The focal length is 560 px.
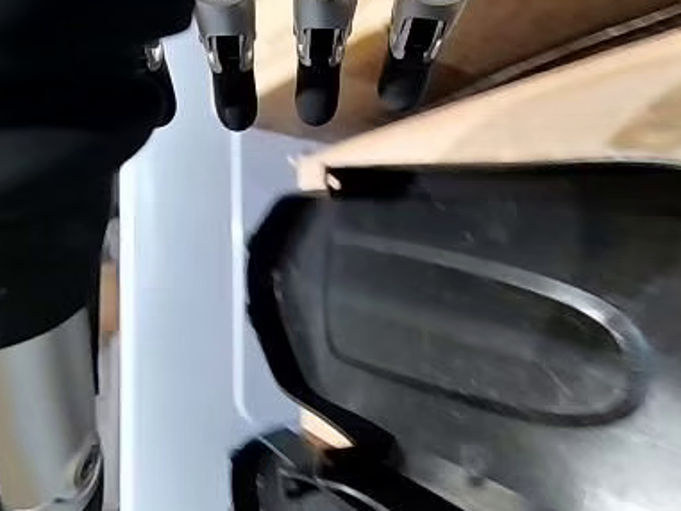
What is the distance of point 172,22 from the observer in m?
0.06

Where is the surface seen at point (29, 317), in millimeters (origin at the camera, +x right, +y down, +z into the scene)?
(-35, 7, 62)

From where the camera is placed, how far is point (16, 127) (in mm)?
50

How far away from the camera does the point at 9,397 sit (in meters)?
0.07

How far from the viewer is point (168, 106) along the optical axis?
93mm

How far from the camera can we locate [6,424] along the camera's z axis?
0.222 feet

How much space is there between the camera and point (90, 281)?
67 mm

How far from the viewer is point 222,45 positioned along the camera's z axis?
0.15 metres

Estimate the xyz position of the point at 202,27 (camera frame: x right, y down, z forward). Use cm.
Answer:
(-3.6, -6.0, 14.2)

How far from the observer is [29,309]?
61 mm

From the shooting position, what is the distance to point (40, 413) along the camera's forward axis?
0.07 m
